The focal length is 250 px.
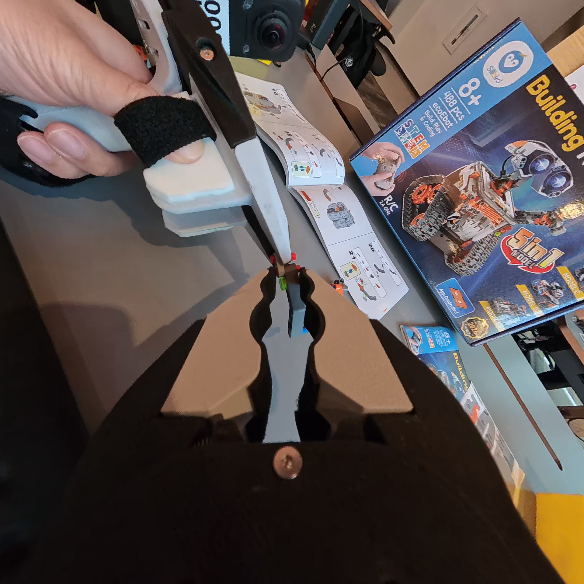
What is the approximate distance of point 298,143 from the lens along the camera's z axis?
0.301 metres

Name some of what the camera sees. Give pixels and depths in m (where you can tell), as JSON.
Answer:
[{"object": "grey beam", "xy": [295, 303]}, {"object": "blue toy box", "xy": [480, 189], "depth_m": 0.307}, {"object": "green pin", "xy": [283, 283], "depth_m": 0.149}]

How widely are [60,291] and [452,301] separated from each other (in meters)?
0.403

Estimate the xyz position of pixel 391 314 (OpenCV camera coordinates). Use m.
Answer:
(0.123, 0.028, 0.303)

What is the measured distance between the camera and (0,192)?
13.4 centimetres

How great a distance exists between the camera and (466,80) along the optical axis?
29.7 centimetres

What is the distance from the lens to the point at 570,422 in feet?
6.236

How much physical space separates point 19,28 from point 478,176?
40.0cm

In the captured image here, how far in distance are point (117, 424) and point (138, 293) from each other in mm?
110

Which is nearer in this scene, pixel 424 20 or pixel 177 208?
pixel 177 208

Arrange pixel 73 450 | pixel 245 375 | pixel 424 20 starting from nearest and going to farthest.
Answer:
pixel 245 375
pixel 73 450
pixel 424 20

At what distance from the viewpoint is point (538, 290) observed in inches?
11.85

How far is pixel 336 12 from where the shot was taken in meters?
0.517

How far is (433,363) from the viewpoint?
306 mm

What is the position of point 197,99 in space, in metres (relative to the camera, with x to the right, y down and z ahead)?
(-0.047, -0.095, 0.120)

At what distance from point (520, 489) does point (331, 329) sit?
1.389ft

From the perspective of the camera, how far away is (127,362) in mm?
135

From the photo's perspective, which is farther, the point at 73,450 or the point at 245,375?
the point at 73,450
